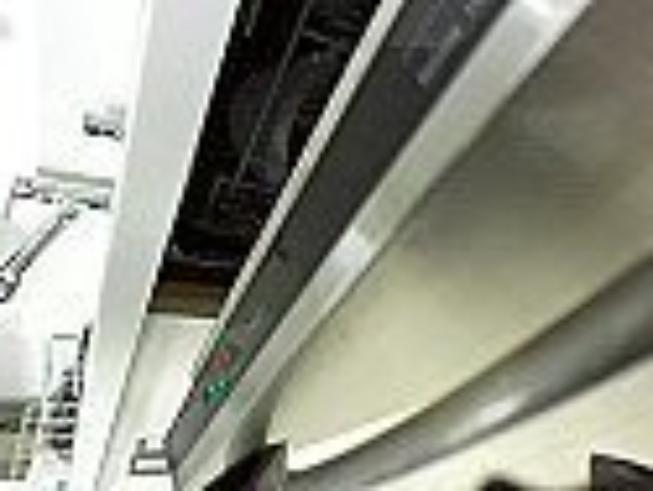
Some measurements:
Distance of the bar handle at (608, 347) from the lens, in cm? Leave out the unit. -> 15.3
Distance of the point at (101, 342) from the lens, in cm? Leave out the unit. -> 49.2
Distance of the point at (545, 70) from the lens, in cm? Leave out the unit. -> 15.0
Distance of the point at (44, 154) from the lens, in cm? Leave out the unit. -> 99.6
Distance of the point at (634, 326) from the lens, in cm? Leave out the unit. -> 14.5
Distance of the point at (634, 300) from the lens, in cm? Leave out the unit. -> 14.3
